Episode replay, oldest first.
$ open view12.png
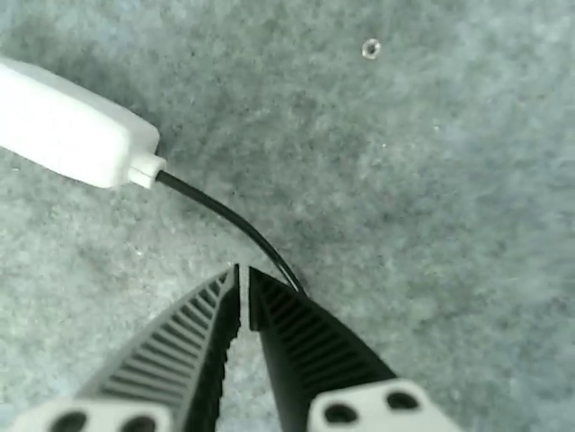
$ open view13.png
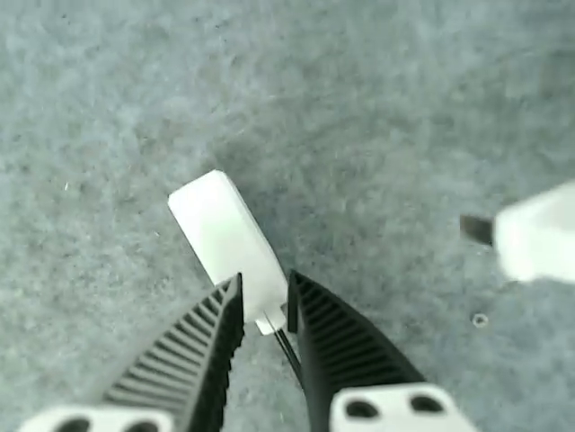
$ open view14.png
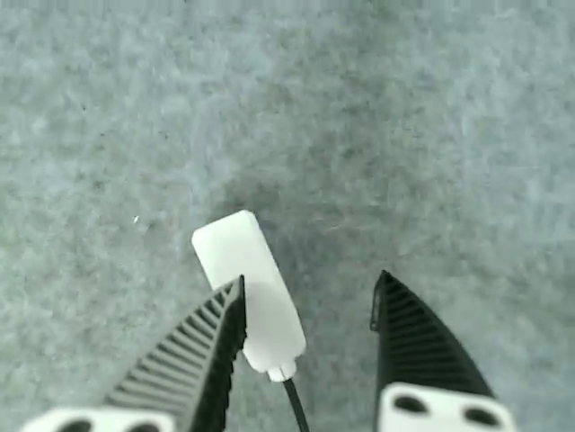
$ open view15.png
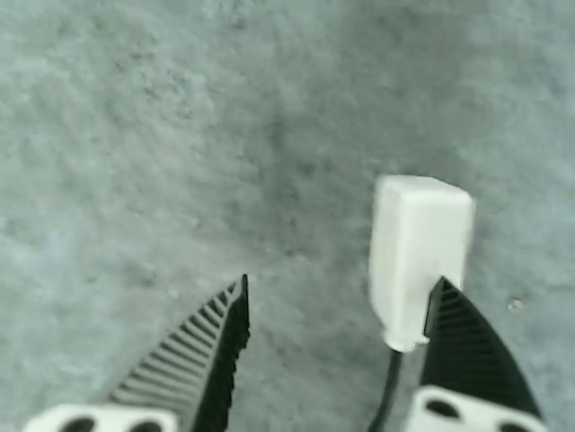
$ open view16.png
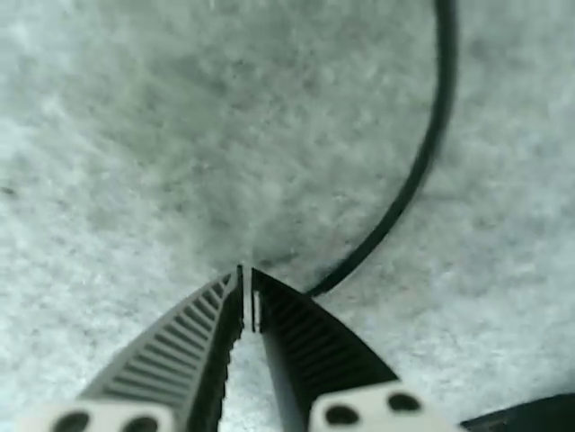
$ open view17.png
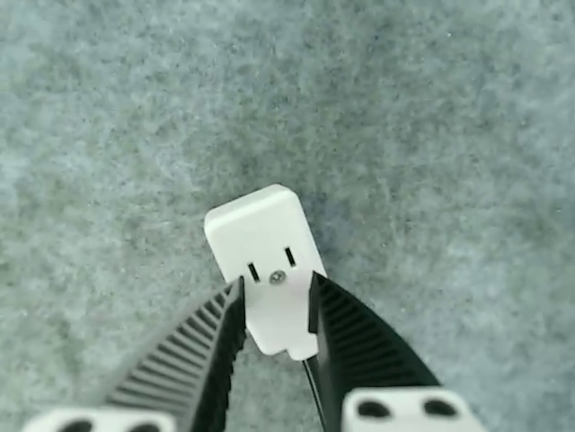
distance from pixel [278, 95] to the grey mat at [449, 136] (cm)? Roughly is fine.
6 centimetres
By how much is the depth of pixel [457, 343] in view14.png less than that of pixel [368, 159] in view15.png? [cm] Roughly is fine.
4 centimetres
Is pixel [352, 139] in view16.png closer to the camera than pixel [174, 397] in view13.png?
nope
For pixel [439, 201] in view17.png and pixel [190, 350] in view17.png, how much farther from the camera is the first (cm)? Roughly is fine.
5 centimetres
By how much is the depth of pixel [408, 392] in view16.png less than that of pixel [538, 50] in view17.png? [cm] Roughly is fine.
6 centimetres
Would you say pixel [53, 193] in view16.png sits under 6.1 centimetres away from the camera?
nope
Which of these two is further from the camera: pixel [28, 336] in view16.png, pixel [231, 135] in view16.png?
pixel [28, 336] in view16.png
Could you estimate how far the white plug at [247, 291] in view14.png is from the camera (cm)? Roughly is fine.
12 centimetres
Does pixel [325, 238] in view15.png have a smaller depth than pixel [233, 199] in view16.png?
nope
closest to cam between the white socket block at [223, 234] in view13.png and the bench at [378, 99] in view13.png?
the white socket block
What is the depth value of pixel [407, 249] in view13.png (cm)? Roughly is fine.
15 centimetres
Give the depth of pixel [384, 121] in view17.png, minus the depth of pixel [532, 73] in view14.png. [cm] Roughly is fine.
-3 centimetres
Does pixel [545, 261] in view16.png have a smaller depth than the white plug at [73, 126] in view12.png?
nope
